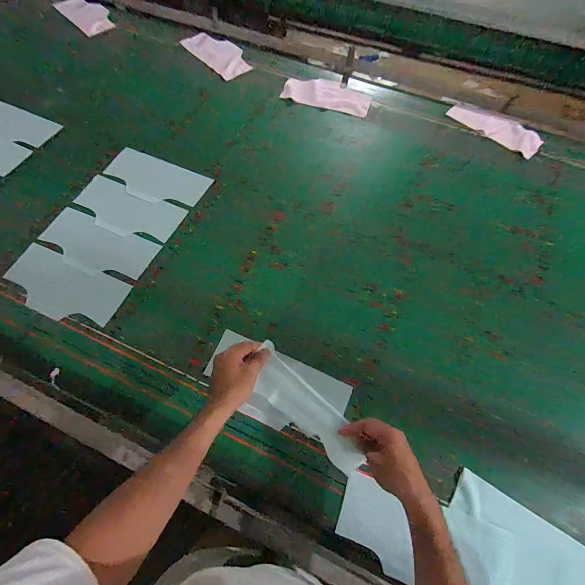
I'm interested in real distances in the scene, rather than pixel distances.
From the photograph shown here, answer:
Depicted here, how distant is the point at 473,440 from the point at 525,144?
0.810m

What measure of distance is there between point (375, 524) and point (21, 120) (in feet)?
5.075

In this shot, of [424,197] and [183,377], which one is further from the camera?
[424,197]

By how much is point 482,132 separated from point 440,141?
4.46 inches

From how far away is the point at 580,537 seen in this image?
57.1 cm

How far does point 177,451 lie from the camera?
1.496 ft

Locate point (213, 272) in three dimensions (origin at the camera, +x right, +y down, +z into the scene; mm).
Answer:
(-183, -47, 762)

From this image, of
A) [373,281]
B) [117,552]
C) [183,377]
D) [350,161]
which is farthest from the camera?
[350,161]

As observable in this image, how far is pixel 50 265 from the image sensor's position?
2.636 ft

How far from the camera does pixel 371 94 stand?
1.070 meters

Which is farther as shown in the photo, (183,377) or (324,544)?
(183,377)

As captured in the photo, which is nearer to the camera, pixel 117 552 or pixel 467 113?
pixel 117 552

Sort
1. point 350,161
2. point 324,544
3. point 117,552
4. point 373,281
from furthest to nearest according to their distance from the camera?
point 350,161 > point 373,281 > point 324,544 > point 117,552

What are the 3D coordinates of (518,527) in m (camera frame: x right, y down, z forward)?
(0.381, 0.395, 0.554)

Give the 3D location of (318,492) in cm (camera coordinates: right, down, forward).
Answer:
(4.6, 36.1, 59.5)

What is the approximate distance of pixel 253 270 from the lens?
767mm

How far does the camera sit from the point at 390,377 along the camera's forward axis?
2.342 ft

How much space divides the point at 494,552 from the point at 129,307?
2.723 ft

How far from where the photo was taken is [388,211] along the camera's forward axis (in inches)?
32.86

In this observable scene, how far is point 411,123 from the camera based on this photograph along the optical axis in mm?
990

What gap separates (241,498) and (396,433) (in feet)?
0.991

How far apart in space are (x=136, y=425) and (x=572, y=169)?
1.198 metres

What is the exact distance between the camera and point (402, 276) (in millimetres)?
782
